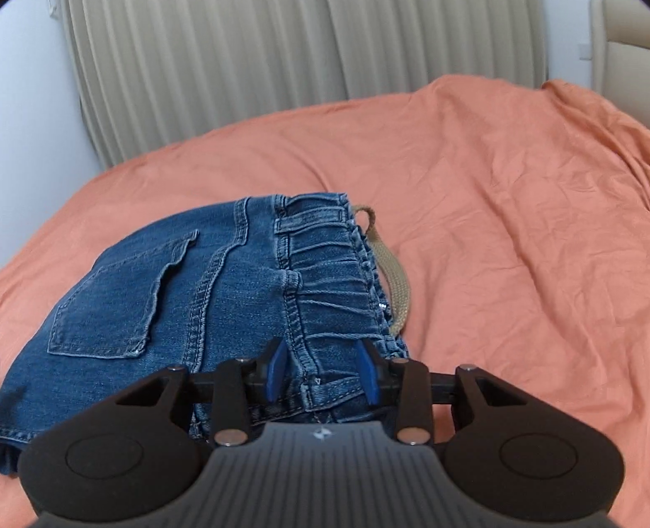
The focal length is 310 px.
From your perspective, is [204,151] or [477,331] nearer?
[477,331]

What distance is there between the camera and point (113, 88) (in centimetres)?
109.3

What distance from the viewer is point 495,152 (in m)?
0.378

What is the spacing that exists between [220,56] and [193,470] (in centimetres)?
143.2

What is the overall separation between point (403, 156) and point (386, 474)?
1.434 feet

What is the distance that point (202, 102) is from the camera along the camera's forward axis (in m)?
1.162

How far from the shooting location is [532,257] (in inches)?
8.58

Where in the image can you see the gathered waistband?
(327, 277)

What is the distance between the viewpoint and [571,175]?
1.061 feet

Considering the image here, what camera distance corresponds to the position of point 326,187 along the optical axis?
0.393m

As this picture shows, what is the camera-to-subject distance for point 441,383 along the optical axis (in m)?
0.085

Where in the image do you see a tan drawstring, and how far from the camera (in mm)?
(393, 277), 237 mm

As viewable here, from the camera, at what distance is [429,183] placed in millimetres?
347

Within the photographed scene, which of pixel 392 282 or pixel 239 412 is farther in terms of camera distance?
pixel 392 282

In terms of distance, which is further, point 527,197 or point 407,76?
point 407,76

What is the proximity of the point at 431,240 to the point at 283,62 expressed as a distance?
46.38 inches

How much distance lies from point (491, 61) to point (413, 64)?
0.375 meters

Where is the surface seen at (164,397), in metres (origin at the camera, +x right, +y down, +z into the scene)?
(-0.042, 0.034, 0.067)

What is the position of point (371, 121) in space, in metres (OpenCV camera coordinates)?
(0.093, -0.289, 0.574)
